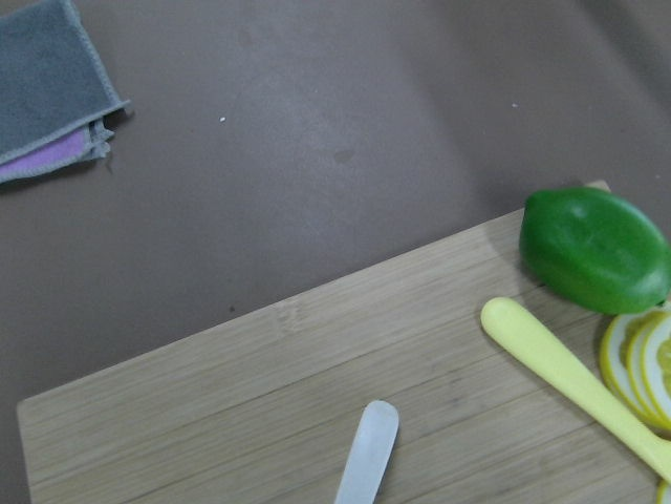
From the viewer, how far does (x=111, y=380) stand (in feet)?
0.797

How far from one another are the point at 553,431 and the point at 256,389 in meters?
0.142

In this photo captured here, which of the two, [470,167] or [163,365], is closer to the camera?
[163,365]

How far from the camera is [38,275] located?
0.916 ft

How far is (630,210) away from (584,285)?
0.039 m

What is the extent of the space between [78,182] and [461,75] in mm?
249

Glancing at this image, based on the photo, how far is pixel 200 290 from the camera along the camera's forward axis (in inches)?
10.70

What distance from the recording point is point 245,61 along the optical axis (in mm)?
321

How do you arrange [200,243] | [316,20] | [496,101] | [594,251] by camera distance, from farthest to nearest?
[316,20] > [496,101] > [200,243] > [594,251]

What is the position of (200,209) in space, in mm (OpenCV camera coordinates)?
(-81, -24, 288)

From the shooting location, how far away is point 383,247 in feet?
0.902

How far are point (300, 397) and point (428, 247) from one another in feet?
0.332

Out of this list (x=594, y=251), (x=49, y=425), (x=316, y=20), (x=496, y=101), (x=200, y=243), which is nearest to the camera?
(x=594, y=251)

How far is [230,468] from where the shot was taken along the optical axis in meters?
0.228

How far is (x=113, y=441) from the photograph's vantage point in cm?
23.4

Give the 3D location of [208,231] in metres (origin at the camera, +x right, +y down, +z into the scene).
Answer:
(-0.075, -0.011, 0.283)

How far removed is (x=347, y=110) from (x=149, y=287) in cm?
15.9

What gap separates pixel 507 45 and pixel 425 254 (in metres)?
0.161

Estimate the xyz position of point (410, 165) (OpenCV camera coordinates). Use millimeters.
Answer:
(44, -51, 291)

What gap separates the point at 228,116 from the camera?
0.308m

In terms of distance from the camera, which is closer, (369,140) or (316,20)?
(369,140)

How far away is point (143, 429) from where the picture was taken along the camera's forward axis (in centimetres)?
23.5

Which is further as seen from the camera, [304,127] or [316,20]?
[316,20]
